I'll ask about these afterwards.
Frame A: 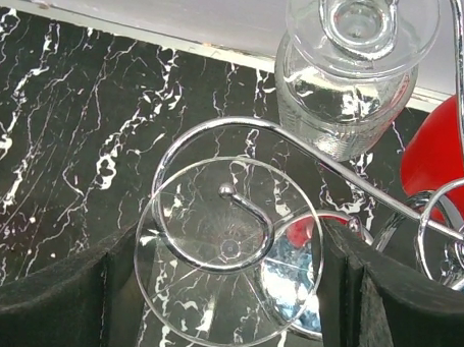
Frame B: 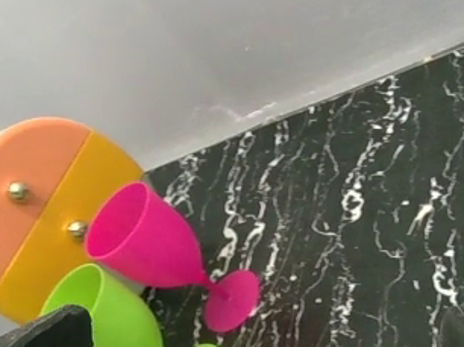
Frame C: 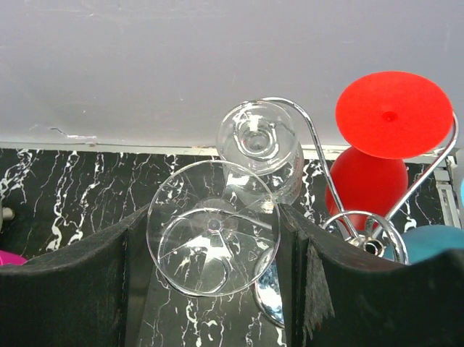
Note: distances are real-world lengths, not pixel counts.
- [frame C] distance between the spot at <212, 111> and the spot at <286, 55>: 16.7 cm
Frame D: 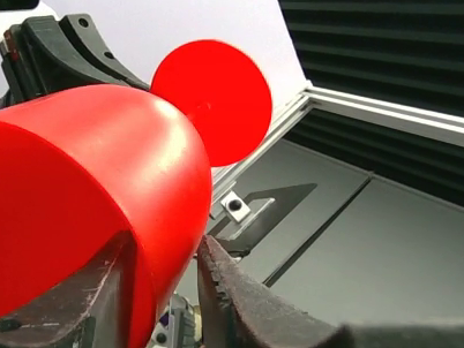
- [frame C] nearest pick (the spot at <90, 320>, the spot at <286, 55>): the spot at <90, 320>
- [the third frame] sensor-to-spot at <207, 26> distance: 35.8 cm
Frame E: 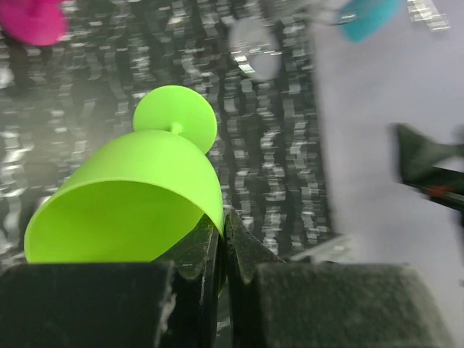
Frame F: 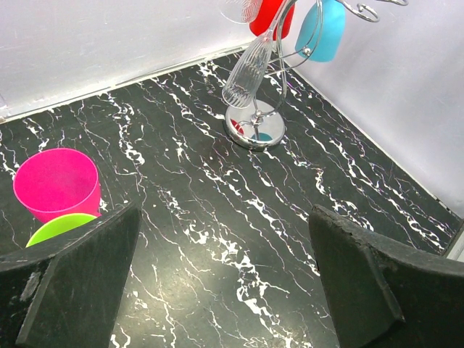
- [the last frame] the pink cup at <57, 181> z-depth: 36.1 cm
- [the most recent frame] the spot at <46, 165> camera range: 33.3 cm
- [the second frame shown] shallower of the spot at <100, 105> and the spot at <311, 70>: the spot at <311, 70>
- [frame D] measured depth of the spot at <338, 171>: 394.4 cm
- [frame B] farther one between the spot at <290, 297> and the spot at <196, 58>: the spot at <196, 58>
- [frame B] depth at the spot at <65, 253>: 66.3 cm
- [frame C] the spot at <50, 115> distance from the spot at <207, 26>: 38.4 cm
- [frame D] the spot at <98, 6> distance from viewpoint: 67.1 cm
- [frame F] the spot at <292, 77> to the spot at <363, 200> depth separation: 18.0 cm
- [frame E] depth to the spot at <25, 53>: 35.4 cm
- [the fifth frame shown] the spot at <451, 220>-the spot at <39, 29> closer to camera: the spot at <39, 29>
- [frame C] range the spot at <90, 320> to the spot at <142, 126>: 52.4 cm
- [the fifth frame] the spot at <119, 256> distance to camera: 15.1 cm
